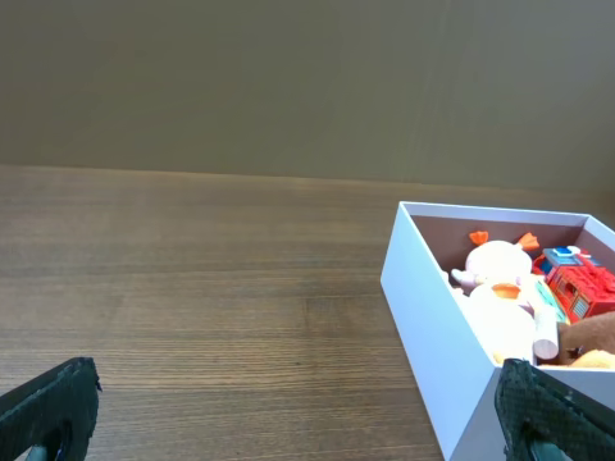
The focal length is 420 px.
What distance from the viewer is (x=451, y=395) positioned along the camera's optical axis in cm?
26.2

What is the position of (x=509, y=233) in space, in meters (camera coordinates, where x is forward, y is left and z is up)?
(0.405, -0.195, -0.003)

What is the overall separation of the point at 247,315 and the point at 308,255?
115mm

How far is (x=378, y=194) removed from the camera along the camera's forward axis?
0.613 metres

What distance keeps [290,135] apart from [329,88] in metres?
0.085

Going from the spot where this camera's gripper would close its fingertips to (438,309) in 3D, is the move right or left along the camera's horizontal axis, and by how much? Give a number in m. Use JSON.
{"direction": "right", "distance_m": 0.093}

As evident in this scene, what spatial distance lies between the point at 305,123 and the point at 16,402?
0.559 meters

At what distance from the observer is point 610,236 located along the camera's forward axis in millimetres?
379

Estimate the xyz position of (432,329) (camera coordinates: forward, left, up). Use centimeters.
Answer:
(29.8, -8.9, -7.1)

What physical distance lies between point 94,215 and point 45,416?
0.452 metres

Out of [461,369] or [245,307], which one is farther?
[245,307]

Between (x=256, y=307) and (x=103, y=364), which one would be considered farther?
(x=256, y=307)

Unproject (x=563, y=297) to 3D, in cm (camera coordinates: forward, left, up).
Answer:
(35.1, -21.4, -5.7)

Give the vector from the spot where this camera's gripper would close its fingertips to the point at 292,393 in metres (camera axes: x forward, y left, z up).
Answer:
(0.201, 0.008, -0.083)

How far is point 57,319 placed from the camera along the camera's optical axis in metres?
0.332

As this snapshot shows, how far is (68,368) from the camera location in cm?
8.4

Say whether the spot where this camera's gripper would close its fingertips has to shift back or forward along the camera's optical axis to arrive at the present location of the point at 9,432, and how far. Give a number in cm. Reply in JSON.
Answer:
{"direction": "back", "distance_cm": 2.9}

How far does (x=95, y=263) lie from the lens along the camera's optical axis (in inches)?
15.80

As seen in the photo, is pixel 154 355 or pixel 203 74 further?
pixel 203 74

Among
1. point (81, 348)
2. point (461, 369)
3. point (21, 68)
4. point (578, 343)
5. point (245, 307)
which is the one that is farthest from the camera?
point (21, 68)

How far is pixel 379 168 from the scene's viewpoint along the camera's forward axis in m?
0.646

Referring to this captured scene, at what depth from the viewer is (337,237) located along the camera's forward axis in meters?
0.491

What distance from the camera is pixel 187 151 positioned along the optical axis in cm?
59.7

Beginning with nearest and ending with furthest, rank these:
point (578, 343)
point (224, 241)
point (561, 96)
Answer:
point (578, 343) < point (224, 241) < point (561, 96)

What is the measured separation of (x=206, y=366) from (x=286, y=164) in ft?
1.240

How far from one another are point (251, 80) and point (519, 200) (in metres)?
0.441

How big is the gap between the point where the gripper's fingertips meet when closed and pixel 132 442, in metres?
0.211
